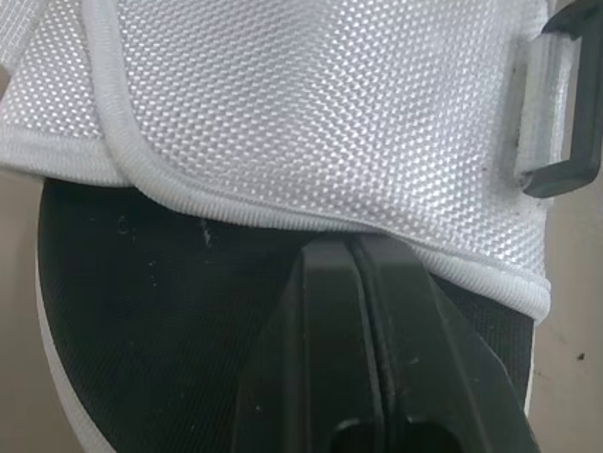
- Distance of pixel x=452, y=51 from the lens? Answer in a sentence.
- The scene depth at pixel x=452, y=51 is 106 mm.
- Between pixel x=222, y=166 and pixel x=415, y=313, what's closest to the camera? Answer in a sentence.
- From the camera's viewpoint, the closer of pixel x=222, y=166 and pixel x=415, y=313 is pixel x=415, y=313.
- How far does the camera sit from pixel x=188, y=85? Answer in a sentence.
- Relative to the camera, pixel x=188, y=85 sits at a depth of 100 mm.
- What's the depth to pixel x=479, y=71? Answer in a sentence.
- By my estimate, pixel x=479, y=71 is 108 mm from the camera.
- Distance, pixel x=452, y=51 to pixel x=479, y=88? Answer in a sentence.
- The distance from pixel x=452, y=51 to pixel x=479, y=88 is 9 mm.
